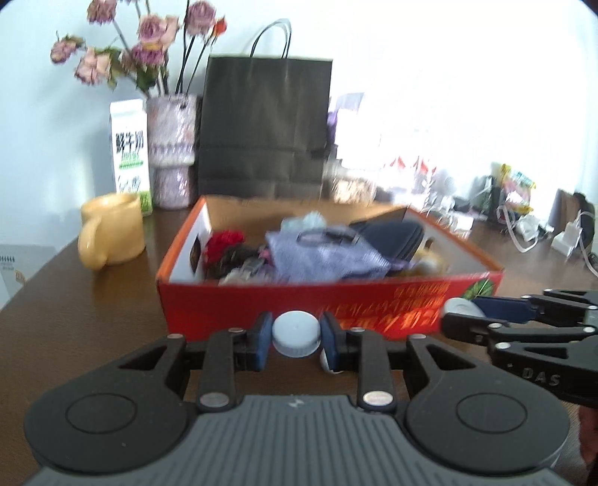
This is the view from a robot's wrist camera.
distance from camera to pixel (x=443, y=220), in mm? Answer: 599 millimetres
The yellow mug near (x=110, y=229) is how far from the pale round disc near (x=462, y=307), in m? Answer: 0.393 metres
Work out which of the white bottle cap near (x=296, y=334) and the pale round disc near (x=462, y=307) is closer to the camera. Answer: The white bottle cap
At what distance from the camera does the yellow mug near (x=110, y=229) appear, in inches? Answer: 12.1 inches
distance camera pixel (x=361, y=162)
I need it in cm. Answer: 53.2 centimetres
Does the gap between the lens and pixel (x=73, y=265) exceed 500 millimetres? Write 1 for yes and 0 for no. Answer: 0
